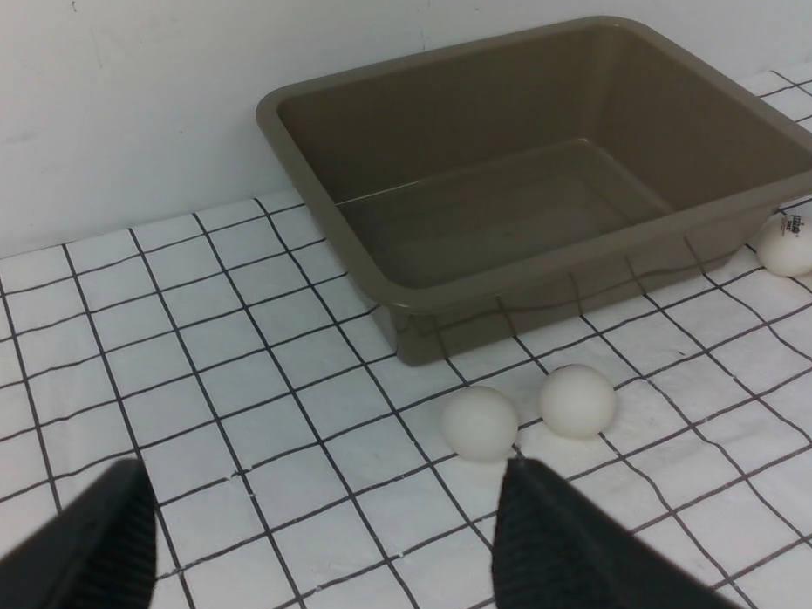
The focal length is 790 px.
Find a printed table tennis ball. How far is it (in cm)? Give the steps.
Position in the image: (478, 417)
Edges: (441, 424), (517, 424)
Span in the image = 517 - 441 = 76 px
True span ≈ 4.0 cm
Depth = focal length * true span / span in the image = 790 * 4.0 / 76 = 41.6 cm
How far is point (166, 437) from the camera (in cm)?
44.4
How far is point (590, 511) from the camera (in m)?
0.10
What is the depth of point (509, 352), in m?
0.48
